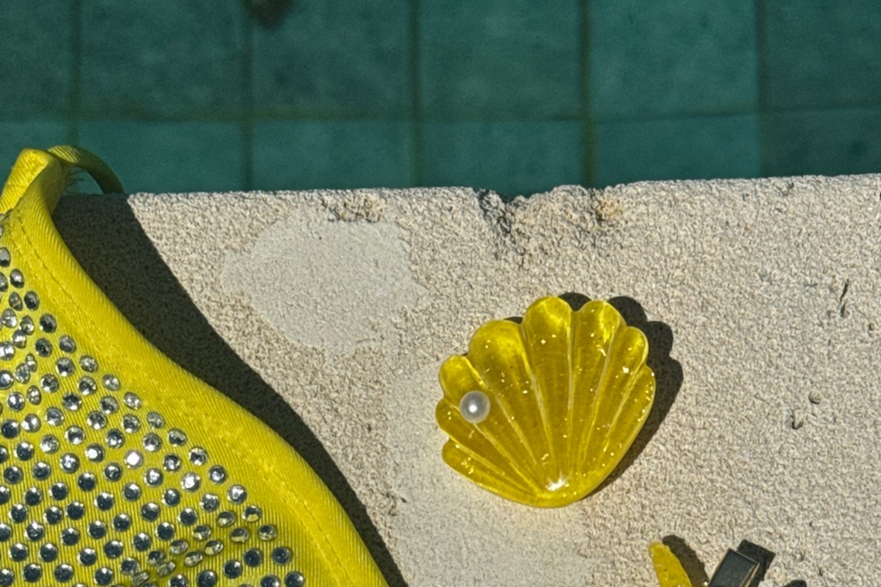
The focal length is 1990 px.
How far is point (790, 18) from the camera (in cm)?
57.1
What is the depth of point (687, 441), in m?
0.43
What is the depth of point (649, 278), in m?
0.44
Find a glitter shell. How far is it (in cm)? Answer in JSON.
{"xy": [547, 401], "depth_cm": 41.9}
